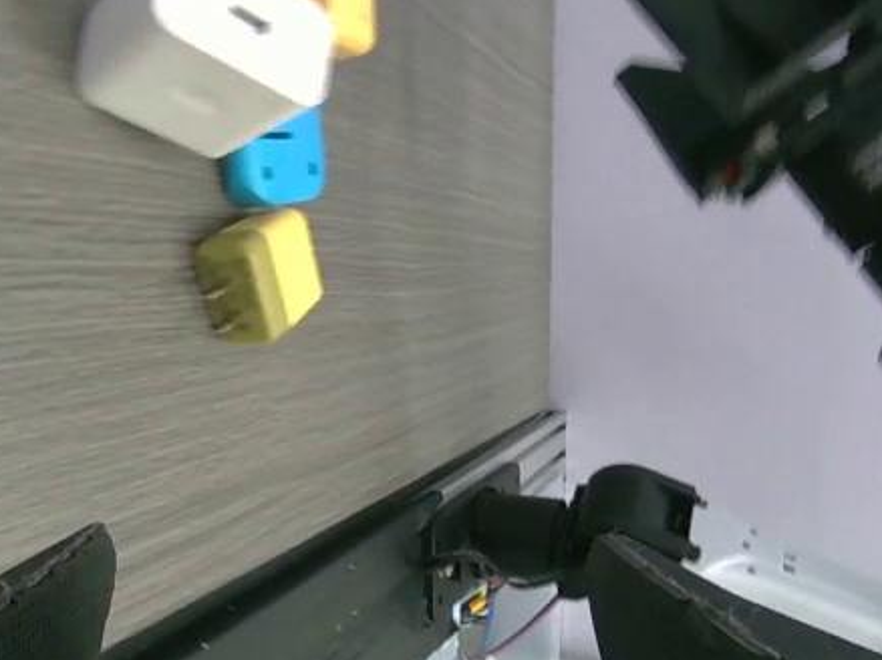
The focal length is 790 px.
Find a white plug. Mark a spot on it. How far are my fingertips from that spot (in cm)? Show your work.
Where the fingertips would meet: at (356, 544), depth ≈ 14.9 cm
White plug: at (204, 51), depth ≈ 20.7 cm
Ahead = object depth - fingertip depth = 20.7 - 14.9 = 5.8 cm
Right of the fingertips ≈ -4.2 cm
Down from the fingertips ≈ -12.3 cm
Straight-line distance = √(ahead² + right² + down²) = √(5.8² + (-4.2)² + (-12.3)²) = 14.2 cm
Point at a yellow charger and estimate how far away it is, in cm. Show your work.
Pixel: (258, 266)
Opposite edges: (242, 219), (280, 334)
Size in pixels = √((280 - 242)² + (334 - 219)²) = 121 px
Physical size ≈ 4.4 cm
Distance from the camera = focal length · physical size / size in pixels = 790 · 4.4 / 121 = 28.7 cm
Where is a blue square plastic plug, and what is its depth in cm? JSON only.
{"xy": [276, 170], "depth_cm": 31.0}
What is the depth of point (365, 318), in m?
0.423
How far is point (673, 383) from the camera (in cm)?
81.4
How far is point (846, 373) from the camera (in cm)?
74.5
